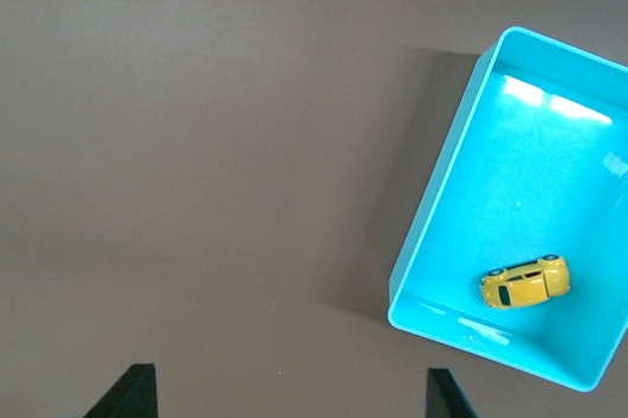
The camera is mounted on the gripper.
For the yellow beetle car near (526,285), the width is 2 inches.
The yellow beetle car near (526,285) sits 21 inches from the camera.
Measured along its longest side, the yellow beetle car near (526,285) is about 4 inches.
